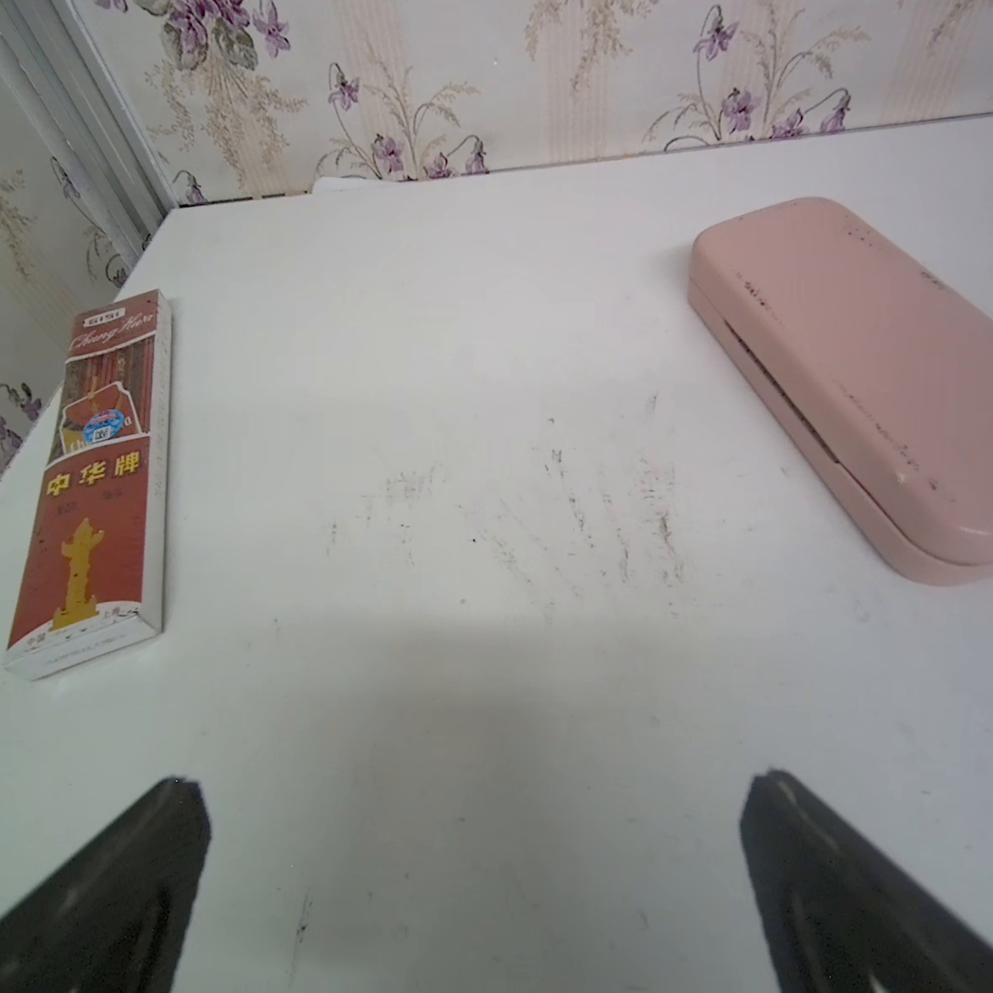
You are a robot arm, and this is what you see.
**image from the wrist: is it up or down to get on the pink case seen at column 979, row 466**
up

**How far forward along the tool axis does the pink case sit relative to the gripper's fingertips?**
9.0 cm

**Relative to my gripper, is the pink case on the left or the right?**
right

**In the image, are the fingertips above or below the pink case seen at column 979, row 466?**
below

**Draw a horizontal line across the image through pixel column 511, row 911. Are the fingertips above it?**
yes

